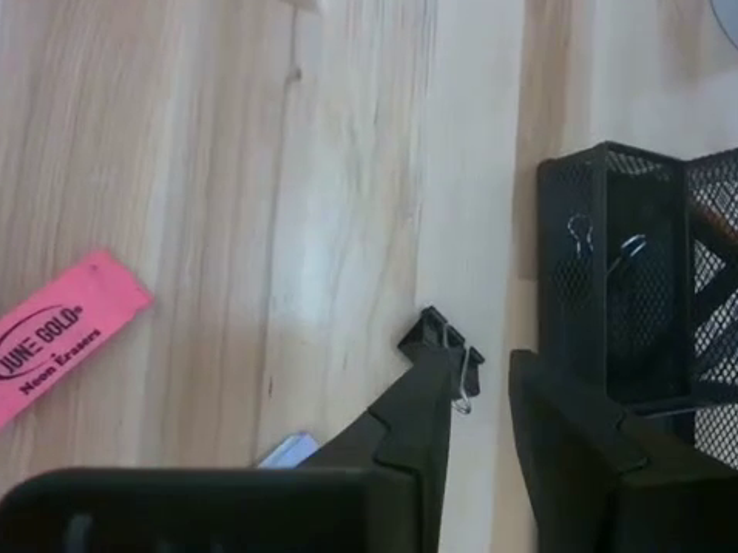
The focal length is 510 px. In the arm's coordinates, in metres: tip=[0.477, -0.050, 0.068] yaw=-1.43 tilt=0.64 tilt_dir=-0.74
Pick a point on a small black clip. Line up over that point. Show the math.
Small black clip: pixel (440, 334)
Going straight down, the gripper lands at: (351, 337)
Gap right in the picture ≈ 0.030 m
Gap up in the picture ≈ 0.001 m
Picture right, in the arm's axes = (cos(yaw), sin(yaw)) = (cos(-1.43), sin(-1.43)) = (0.140, -0.990)
Picture up, in the arm's axes = (-sin(yaw), cos(yaw)) = (0.990, 0.140)
Move = gap right × picture right + gap up × picture up = 0.030 × (0.140, -0.990) + 0.001 × (0.990, 0.140) = (0.005, -0.030) m
New position = tip + move = (0.477, -0.050) + (0.005, -0.030) = (0.482, -0.080) m
Distance to move = √(0.005² + (-0.030)²) = 0.030 m
Lined up to begin with (within 0.02 m)? 0.030 ≥ 0.02, so no
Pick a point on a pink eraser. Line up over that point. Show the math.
Pink eraser: pixel (39, 359)
Going straight down, the gripper lands at: (351, 337)
Gap right in the picture ≈ -0.088 m
Gap up in the picture ≈ -0.002 m
Picture right, in the arm's axes = (cos(yaw), sin(yaw)) = (cos(-1.43), sin(-1.43)) = (0.140, -0.990)
Picture up, in the arm's axes = (-sin(yaw), cos(yaw)) = (0.990, 0.140)
Move = gap right × picture right + gap up × picture up = -0.088 × (0.140, -0.990) + (-0.002) × (0.990, 0.140) = (-0.014, 0.087) m
New position = tip + move = (0.477, -0.050) + (-0.014, 0.087) = (0.463, 0.037) m
Distance to move = √((-0.014)² + 0.087²) = 0.088 m
Lined up to begin with (within 0.02 m)? 0.088 ≥ 0.02, so no
